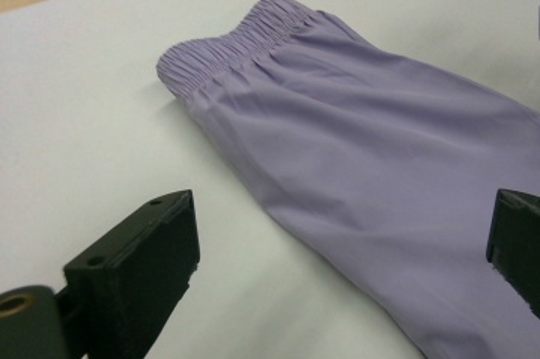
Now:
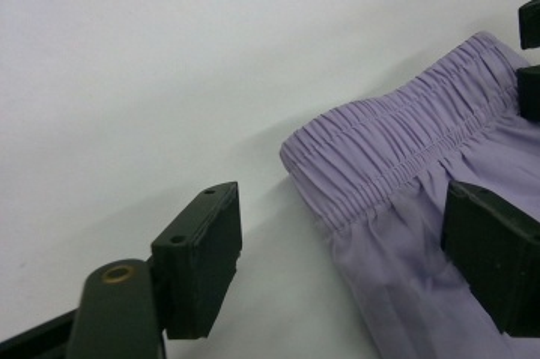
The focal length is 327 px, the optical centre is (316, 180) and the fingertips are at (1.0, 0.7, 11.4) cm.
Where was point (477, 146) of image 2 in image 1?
[279, 48]
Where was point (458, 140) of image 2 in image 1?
[267, 47]
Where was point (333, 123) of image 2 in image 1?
[180, 50]
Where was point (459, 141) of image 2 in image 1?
[268, 47]
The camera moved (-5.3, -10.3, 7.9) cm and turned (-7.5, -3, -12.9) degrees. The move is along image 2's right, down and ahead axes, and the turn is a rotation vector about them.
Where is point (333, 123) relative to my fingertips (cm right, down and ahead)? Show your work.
Match in image 1: (180, 50)
Lens distortion: small
Corrected for the turn = (180, 50) rotated by (7.5, 3, 12.9) degrees = (230, -27)
Parallax in y = -27 − 123 = -150 px
Pixels from centre = -27 − 180 = -207 px
Depth = (focal length × move down − pixels from centre × move ahead) ÷ parallax = (327 × (-10.3) − (-207) × 7.9) ÷ (-150) = (-3368.1 − (-1635.3)) ÷ (-150) = -1732.8 ÷ (-150) = 11.6 cm
Right of the camera = (x − centre x) × depth ÷ focal length = (333 − 316) × 11.6 ÷ 327 = 0.6 cm
Down from the camera = (y − centre y) × depth ÷ focal length = (123 − 180) × 11.6 ÷ 327 = -2.0 cm
From the fingertips = (right, down, depth) − fingertips = (0.6, -2.0, 11.6) − (1.0, 0.7, 11.4) = (-0.4, -2.7, 0.2) cm
If I closed now, would that point be between the fingertips? no
